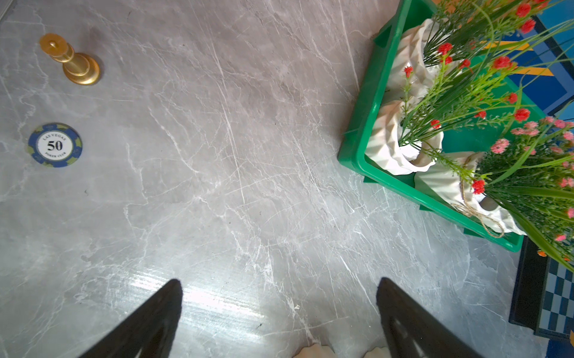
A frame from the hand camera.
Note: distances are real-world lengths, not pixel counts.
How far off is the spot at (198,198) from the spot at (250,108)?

12.4 centimeters

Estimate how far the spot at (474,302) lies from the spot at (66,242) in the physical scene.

65.8 centimeters

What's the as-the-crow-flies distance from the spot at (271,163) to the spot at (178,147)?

11.2 centimeters

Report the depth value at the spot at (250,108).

26.0 centimeters

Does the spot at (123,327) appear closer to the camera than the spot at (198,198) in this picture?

yes

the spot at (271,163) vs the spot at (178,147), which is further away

the spot at (271,163)

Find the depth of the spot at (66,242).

20.1 centimeters

